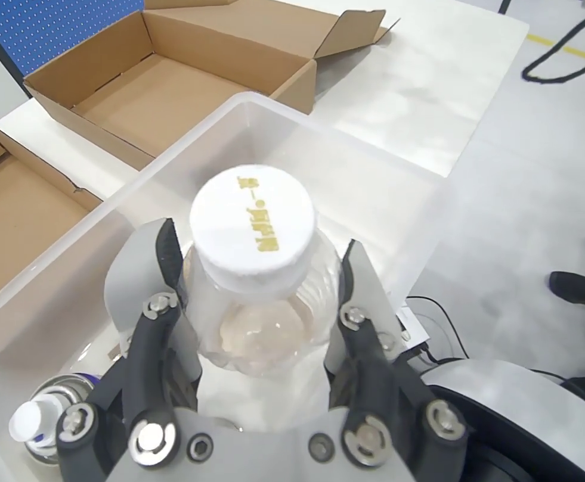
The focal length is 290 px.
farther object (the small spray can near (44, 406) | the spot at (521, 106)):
The spot at (521, 106).
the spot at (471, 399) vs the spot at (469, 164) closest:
The spot at (471, 399).
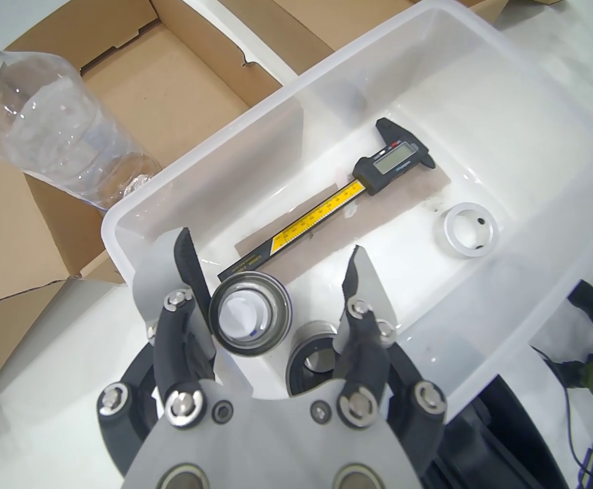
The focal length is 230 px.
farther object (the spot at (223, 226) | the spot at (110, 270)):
The spot at (223, 226).
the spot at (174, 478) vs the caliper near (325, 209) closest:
The spot at (174, 478).
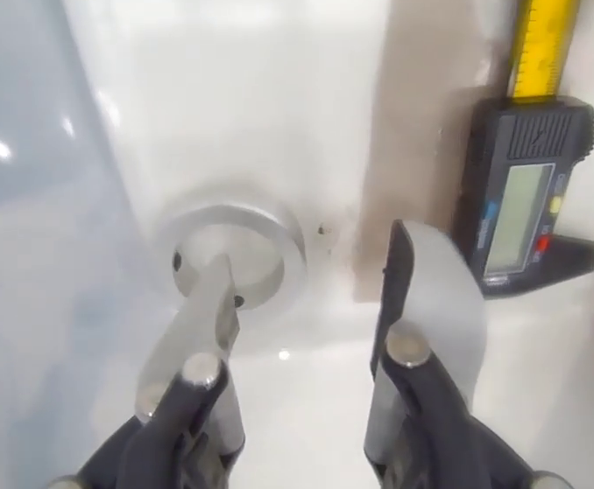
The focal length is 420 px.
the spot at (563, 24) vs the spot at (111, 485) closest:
The spot at (111, 485).
